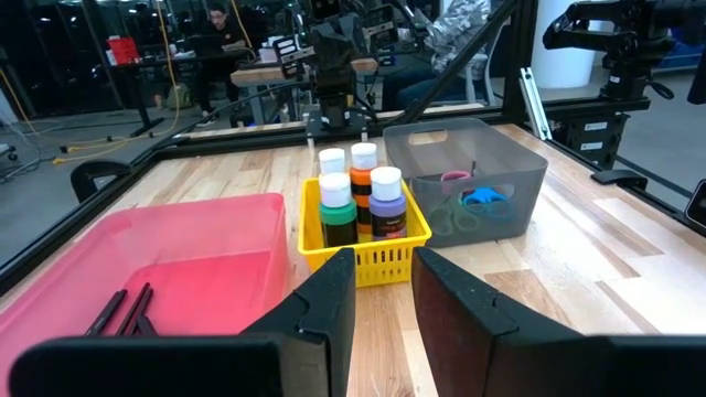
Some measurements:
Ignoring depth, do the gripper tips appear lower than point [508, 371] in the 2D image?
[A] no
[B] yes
[A] no
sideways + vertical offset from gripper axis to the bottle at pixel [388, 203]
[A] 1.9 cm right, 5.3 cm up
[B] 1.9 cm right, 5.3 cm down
[B] 1.9 cm right, 5.3 cm down
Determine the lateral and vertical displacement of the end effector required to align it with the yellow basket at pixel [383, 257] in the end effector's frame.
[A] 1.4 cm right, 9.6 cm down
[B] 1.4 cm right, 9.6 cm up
[A] 1.4 cm right, 9.6 cm down
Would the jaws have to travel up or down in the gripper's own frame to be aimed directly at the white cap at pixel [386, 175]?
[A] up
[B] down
[B] down
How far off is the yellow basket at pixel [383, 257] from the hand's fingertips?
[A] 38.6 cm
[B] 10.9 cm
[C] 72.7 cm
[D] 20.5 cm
[D] 20.5 cm
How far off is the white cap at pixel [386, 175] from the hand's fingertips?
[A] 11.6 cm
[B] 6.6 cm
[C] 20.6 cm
[C] 20.6 cm
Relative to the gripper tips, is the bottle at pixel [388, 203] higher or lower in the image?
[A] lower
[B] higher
[B] higher
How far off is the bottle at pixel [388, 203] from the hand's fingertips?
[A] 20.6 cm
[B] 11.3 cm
[A] 20.6 cm
